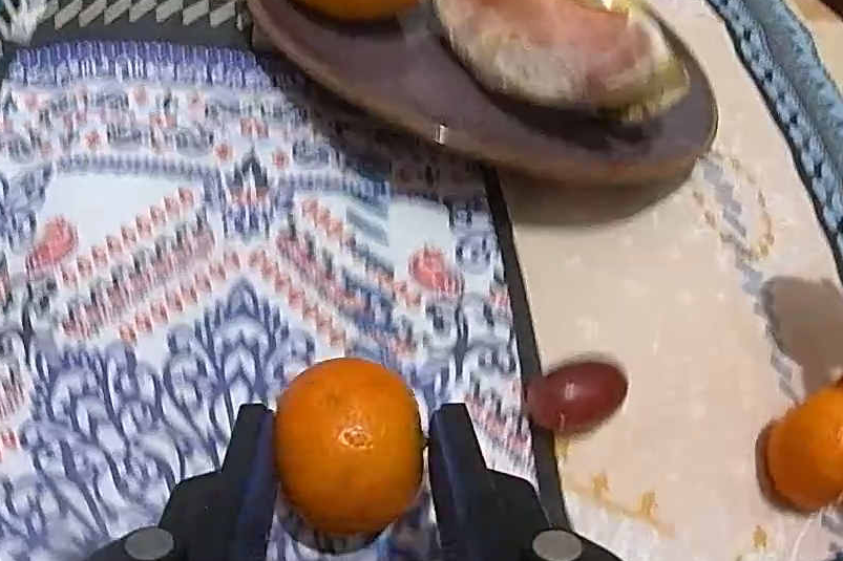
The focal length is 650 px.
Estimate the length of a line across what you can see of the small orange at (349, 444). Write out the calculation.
True size ≈ 3.5 cm
Edge pixels: (346, 357), (353, 535)
Size in the image = √((353 - 346)² + (535 - 357)²) = 178 px
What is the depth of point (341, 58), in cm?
21.5
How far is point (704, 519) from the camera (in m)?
0.15
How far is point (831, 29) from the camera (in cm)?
34.0
